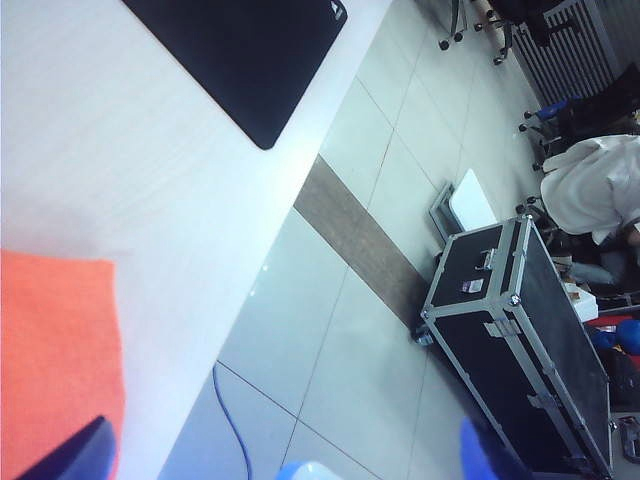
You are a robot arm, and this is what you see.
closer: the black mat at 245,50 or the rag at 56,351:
the rag
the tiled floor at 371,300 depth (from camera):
1.92 m
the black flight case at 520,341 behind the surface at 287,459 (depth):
0.41 m
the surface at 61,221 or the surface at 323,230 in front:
the surface at 61,221
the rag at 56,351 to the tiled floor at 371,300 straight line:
1.71 m
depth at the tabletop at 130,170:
0.33 m
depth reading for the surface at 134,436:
0.29 m
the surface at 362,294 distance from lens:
1.89 m
